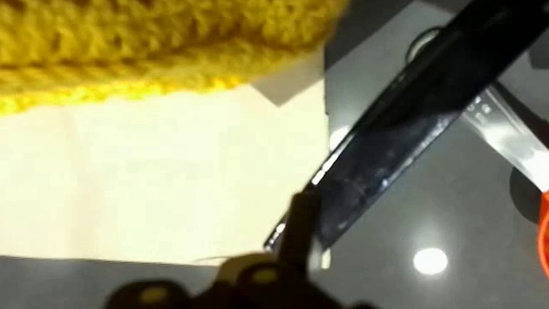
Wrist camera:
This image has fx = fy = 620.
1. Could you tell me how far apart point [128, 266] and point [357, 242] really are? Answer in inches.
~4.5 in.
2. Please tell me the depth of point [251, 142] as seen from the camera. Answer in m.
~0.262 m.
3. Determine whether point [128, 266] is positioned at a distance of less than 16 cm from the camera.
No.
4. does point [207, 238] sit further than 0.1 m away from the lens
Yes.
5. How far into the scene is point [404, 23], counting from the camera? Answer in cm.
~22.1 cm.
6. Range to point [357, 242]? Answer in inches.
~11.3 in.
